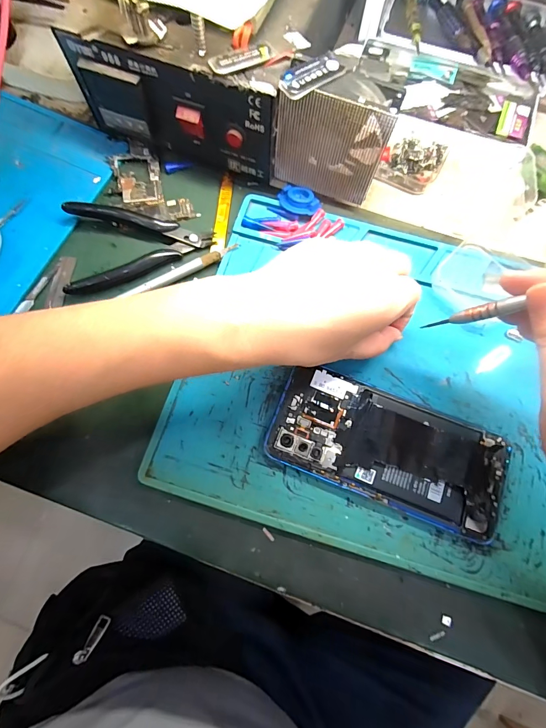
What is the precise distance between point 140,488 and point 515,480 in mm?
259

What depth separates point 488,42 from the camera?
34.0cm

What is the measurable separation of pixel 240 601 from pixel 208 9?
55.9 cm

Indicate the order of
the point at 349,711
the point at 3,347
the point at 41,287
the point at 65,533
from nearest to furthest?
the point at 3,347, the point at 41,287, the point at 349,711, the point at 65,533

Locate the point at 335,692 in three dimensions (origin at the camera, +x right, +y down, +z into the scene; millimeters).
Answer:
(71, 376, 401)

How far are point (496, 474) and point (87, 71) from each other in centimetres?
40.8

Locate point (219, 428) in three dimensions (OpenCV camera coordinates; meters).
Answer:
(-0.039, 0.046, 0.251)

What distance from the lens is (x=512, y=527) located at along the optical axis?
236mm

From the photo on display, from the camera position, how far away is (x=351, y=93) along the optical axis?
0.227 metres

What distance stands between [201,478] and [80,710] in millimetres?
269

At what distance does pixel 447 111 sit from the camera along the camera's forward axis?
33.6 centimetres

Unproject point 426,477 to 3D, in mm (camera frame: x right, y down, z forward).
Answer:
(104, 77, 237)

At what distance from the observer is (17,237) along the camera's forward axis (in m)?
0.288

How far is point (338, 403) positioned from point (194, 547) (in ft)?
0.449

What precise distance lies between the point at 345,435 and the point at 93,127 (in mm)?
346

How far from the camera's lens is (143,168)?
0.310 m

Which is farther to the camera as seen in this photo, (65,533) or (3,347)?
(65,533)

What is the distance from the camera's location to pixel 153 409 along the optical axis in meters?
0.253

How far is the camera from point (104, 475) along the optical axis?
0.241m

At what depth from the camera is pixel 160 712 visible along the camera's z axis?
0.290 m

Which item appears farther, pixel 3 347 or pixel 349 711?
pixel 349 711

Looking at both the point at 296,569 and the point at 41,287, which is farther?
the point at 41,287

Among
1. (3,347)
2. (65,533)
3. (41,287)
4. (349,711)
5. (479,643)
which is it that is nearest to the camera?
(3,347)
